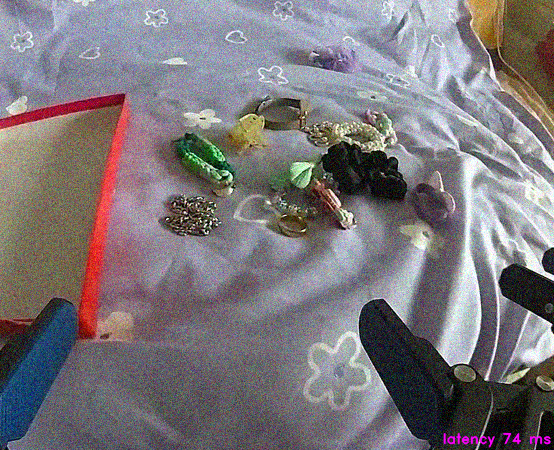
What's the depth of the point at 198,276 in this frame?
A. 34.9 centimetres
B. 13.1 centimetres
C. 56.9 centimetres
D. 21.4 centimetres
D
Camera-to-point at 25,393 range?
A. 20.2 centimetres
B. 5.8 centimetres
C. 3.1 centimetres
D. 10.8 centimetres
B
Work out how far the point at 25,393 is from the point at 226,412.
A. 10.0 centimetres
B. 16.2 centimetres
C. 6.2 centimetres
A
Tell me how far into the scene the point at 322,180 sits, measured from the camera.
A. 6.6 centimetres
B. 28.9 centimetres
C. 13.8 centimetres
B
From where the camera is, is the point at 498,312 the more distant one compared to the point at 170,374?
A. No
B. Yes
B
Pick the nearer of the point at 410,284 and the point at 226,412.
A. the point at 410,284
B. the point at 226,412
B
